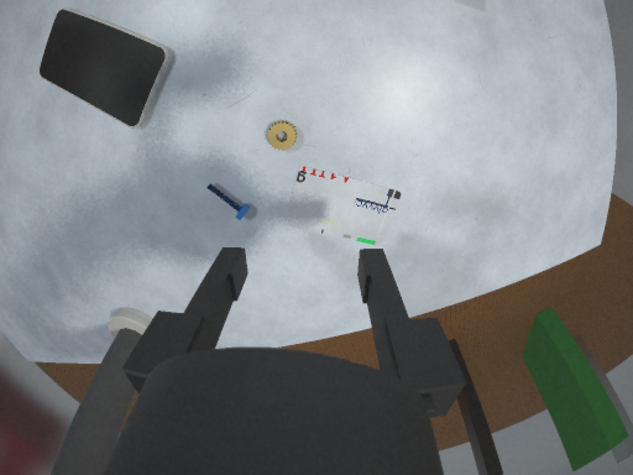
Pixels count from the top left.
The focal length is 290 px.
Camera distance of the bolt located at [229, 201]? Use millimetres. Answer in a sentence. -> The scene depth at the bolt located at [229, 201] is 221 mm.
Need depth of the phone located at [104, 64] from the camera. Use millimetres. Answer in a sentence. -> From where the picture was taken, the phone located at [104, 64] is about 156 mm away.
Does the camera see the point at [147, 287] at a greater distance than the point at [576, 359]? -> nope
If you measured from the camera, how much farther would the card located at [341, 205] be than the gear located at [277, 139]? Use millimetres. Answer in a sentence. -> Depth-wise, the card located at [341, 205] exceeds the gear located at [277, 139] by 35 mm.
How far is the point at [490, 348] from where the picture was taken? Use millimetres. Answer in a sentence. -> Looking through the camera, the point at [490, 348] is about 1722 mm away.
